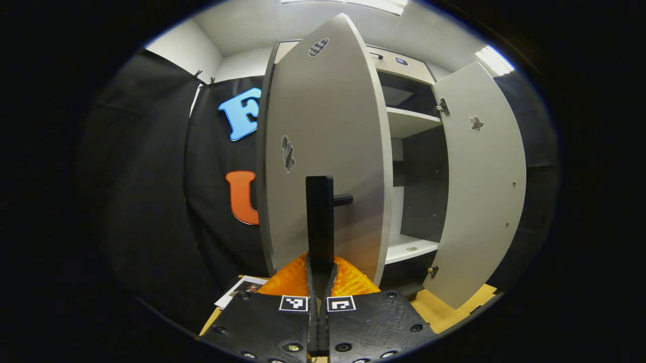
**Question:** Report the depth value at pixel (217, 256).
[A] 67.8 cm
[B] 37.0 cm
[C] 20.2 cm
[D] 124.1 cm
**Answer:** [A] 67.8 cm

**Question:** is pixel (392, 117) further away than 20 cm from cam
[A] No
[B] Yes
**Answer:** [B] Yes

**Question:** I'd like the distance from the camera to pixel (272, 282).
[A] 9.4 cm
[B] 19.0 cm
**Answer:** [A] 9.4 cm

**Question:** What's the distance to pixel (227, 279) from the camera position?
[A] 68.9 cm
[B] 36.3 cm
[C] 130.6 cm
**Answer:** [A] 68.9 cm

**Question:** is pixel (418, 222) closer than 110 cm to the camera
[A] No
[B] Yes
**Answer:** [B] Yes

